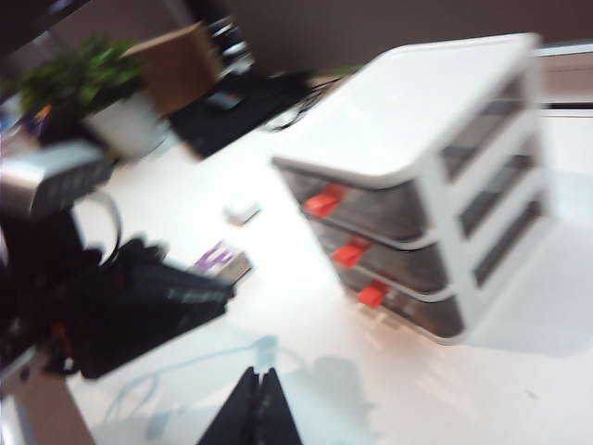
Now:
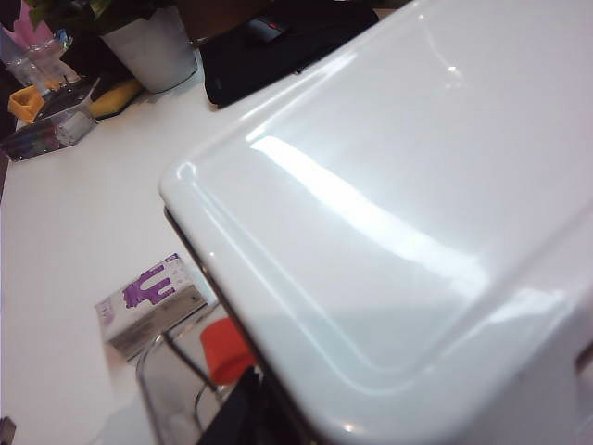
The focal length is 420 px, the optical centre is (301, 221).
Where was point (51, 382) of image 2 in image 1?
hidden
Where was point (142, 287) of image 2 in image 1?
[208, 260]
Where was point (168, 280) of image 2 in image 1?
[226, 252]
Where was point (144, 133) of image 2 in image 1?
[137, 188]
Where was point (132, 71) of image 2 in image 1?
[113, 144]
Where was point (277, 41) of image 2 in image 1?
[238, 107]
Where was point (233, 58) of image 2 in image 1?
[202, 124]
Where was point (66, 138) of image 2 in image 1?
hidden
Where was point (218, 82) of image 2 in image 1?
[199, 139]
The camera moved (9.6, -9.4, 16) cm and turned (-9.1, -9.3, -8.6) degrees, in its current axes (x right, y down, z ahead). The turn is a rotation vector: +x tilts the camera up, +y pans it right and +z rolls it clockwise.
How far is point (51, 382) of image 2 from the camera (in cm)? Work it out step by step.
In image 1: hidden, so can't triangulate
Estimated depth ~ 33.8 cm
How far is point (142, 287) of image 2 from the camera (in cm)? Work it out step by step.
In image 1: (208, 260)
Lens distortion: small
Corrected for the turn = (208, 260) rotated by (9.1, 9.3, 8.6) degrees = (278, 184)
Shift in x = 278 - 142 = 136 px
Pixels from centre = 278 - 301 = -23 px
Depth = (focal length * move right - pixels from centre * move ahead) / shift = (420 * 9.6 - (-23) * 16) / 136 = (4032 - (-368)) / 136 = 4400 / 136 = 32.4 cm
